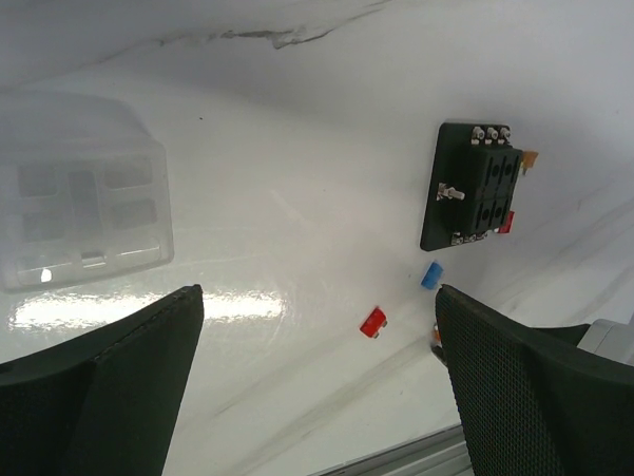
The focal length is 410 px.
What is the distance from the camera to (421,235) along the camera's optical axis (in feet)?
0.919

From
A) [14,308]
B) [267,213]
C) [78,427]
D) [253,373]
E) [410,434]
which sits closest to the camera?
[78,427]

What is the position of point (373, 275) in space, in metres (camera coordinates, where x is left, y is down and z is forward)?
(-0.037, 0.024, 0.267)

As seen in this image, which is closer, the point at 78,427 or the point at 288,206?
the point at 78,427

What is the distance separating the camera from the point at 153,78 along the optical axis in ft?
0.520

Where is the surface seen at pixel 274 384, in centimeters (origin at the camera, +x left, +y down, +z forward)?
(2.5, 8.9, 24.8)

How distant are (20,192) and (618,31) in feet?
1.419

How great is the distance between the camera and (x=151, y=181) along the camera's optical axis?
0.170m

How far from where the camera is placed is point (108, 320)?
17.9cm

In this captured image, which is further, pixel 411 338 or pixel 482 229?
pixel 411 338

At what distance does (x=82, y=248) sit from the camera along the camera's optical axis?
0.164 m

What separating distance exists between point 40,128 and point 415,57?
0.183 meters

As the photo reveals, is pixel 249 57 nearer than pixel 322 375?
Yes

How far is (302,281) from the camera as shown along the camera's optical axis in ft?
0.766

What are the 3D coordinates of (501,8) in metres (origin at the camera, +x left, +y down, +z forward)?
(-0.114, -0.141, 0.253)

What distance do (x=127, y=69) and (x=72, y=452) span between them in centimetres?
13.1

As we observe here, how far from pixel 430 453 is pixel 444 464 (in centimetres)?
4.1

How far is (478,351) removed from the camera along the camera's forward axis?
112 millimetres

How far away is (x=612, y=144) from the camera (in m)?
0.403

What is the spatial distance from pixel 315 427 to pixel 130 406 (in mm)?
215

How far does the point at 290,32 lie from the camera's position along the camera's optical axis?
0.183 m

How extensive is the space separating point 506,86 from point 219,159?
0.209 metres

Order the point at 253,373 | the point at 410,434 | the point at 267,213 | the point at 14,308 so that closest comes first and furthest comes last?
the point at 14,308, the point at 267,213, the point at 253,373, the point at 410,434
